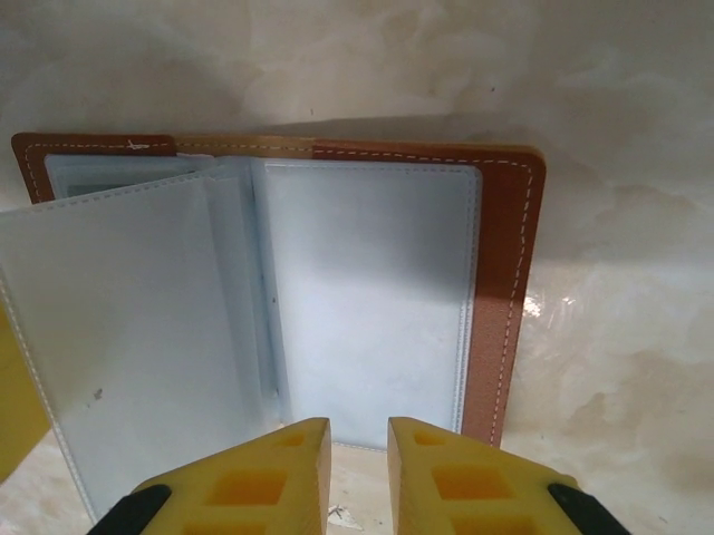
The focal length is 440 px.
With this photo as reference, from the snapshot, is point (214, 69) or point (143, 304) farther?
point (214, 69)

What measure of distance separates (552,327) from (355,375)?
63mm

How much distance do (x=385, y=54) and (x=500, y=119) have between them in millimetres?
33

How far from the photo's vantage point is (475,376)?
5.36 inches

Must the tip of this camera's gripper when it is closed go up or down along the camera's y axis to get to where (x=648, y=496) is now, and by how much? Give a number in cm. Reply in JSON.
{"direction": "down", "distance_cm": 4.0}

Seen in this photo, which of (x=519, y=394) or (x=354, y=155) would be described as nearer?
(x=354, y=155)

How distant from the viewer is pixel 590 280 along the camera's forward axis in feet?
0.393

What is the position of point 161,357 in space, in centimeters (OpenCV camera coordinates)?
(-4.7, 2.0, 10.5)

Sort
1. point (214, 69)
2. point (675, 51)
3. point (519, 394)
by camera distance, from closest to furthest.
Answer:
point (675, 51), point (214, 69), point (519, 394)

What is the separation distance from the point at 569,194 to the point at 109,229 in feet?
0.354

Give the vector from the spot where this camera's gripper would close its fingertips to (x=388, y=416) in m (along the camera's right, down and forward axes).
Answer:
(0.010, 0.015, 0.058)

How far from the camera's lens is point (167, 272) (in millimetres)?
104

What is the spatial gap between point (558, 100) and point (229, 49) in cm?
8.5

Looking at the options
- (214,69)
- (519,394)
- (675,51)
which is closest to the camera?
(675,51)

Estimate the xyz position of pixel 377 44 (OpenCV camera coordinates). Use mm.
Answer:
(5, -56, 107)

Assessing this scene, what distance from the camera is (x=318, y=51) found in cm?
11.1

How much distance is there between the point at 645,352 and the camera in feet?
0.410

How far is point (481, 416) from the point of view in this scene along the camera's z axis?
0.142 meters

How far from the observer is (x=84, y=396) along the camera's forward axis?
0.285 ft

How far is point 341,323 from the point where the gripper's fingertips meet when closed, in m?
0.049

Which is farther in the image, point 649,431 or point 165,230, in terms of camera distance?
point 649,431

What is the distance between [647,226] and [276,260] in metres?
0.101

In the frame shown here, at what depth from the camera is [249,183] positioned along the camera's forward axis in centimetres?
12.5

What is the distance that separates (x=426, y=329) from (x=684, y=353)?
0.237 ft

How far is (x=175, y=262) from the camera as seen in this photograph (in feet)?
0.349

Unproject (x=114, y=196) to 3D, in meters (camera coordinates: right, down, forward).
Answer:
(-0.050, -0.016, 0.090)

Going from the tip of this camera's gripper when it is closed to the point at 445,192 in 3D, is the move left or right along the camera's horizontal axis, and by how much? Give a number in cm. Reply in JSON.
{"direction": "right", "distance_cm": 2.2}
